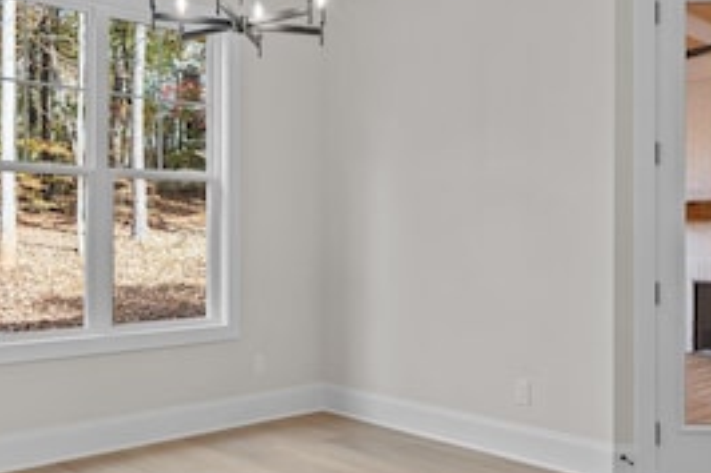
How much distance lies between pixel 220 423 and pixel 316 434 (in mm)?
573

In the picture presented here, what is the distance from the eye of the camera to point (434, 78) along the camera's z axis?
469 cm

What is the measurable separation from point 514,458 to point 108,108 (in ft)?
9.26

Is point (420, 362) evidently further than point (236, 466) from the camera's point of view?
Yes

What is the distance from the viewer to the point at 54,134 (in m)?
4.13

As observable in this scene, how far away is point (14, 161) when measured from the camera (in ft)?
13.0

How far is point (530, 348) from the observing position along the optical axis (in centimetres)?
423

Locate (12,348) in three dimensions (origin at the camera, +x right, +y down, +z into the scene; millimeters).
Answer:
(-1691, 550, 3865)

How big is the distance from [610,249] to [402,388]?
156cm

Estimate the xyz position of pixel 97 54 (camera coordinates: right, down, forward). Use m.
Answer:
(-1.39, -0.97, 4.23)

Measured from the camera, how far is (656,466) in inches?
152

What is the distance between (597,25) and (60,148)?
2758 mm

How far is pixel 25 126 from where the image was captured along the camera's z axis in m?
4.01

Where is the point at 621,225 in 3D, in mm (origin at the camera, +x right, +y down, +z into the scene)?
(1224, -52, 3896)

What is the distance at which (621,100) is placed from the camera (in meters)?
3.90

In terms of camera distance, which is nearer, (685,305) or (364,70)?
(685,305)

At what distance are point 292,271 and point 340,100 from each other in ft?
3.75

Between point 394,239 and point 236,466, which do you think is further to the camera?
point 394,239

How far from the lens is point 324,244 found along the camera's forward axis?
5.36 meters

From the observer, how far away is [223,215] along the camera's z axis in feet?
15.8

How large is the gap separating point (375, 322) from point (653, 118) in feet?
6.61
